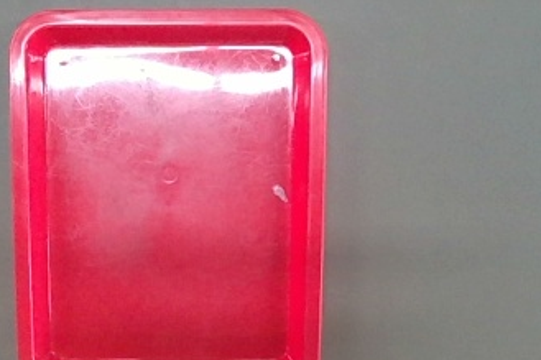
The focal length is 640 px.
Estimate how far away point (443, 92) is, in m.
0.558
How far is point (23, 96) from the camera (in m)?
0.533
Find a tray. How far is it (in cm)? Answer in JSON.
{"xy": [170, 125], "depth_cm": 56.5}
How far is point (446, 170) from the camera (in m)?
0.566
